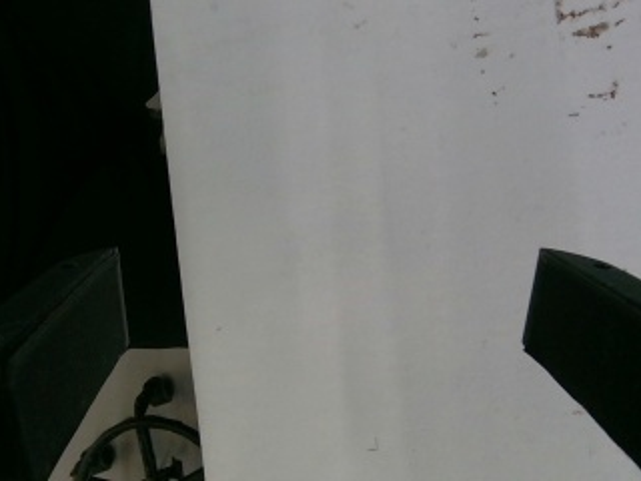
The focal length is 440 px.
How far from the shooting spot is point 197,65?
0.829 ft

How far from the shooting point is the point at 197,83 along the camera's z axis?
0.253 meters

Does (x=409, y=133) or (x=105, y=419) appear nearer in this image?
(x=409, y=133)

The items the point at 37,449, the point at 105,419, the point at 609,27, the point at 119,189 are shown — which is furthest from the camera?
the point at 105,419

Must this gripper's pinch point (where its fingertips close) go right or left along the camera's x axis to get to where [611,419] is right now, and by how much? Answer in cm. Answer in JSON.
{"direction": "right", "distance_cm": 5.1}

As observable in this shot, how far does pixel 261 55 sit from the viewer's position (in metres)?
0.250

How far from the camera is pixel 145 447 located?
2.714 ft

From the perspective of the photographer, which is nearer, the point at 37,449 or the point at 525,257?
the point at 37,449

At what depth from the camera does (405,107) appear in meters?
0.243

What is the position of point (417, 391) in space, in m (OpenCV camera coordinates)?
(0.052, 0.082, 0.240)

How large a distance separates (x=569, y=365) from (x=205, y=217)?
0.203m

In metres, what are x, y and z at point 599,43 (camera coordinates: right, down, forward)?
(0.143, -0.102, 0.235)

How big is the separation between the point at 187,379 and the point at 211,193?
74.8 cm

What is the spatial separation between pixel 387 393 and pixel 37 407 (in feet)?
0.677

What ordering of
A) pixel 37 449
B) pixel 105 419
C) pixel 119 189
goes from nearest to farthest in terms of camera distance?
pixel 37 449 → pixel 119 189 → pixel 105 419

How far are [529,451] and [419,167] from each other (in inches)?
6.30

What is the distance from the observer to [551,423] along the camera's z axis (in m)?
0.235

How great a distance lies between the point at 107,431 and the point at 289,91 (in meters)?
0.874

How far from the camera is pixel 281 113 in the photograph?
0.249m

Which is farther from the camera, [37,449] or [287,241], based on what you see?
[287,241]

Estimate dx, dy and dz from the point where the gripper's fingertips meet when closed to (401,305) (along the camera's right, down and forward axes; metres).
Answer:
(0.044, 0.029, 0.129)

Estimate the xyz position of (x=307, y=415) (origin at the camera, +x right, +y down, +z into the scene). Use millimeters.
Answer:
(-8, 99, 245)

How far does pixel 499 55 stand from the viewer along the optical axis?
239 mm

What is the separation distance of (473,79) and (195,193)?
6.57 inches

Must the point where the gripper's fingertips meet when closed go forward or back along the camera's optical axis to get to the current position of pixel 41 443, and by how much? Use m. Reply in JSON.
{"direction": "back", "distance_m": 0.052}

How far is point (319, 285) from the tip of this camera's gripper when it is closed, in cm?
13.4

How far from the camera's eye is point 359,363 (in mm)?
243
